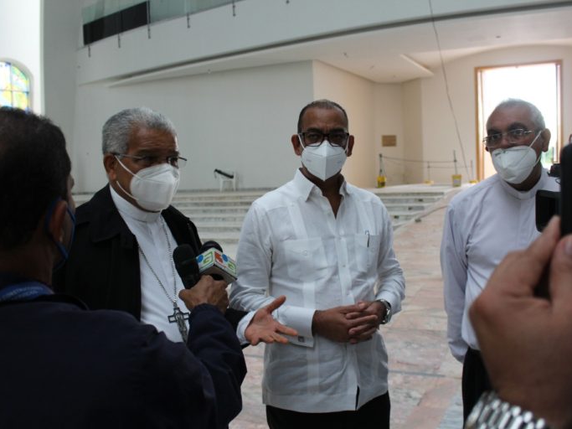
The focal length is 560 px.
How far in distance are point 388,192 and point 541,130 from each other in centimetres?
1245

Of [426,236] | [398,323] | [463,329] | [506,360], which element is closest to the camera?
[506,360]

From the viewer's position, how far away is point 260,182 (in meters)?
16.3

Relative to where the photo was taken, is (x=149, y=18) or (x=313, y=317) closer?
(x=313, y=317)

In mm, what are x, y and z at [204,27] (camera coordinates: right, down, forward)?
(-2119, -4885, 14684)

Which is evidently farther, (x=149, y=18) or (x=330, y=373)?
(x=149, y=18)

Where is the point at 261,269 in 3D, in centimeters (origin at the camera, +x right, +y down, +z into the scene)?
(-9, 21, 220)

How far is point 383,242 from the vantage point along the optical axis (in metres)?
2.38

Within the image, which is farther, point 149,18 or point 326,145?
point 149,18

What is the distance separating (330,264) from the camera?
217 cm

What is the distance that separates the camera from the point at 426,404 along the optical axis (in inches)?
130

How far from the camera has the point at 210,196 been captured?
1493 centimetres

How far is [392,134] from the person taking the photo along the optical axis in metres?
19.2

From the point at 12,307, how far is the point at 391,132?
1894 centimetres

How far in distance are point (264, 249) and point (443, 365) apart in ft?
7.43

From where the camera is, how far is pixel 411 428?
3.01m

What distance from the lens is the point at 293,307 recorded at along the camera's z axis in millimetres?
2099

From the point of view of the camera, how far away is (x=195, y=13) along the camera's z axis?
14946mm

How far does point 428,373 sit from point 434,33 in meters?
10.5

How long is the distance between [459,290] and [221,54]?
13.3 m

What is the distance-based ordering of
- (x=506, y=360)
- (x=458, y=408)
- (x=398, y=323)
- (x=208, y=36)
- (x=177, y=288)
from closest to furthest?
(x=506, y=360) → (x=177, y=288) → (x=458, y=408) → (x=398, y=323) → (x=208, y=36)

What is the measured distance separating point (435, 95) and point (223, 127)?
23.1ft

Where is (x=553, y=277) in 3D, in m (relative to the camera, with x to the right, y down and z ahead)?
(0.29, 0.07, 0.61)
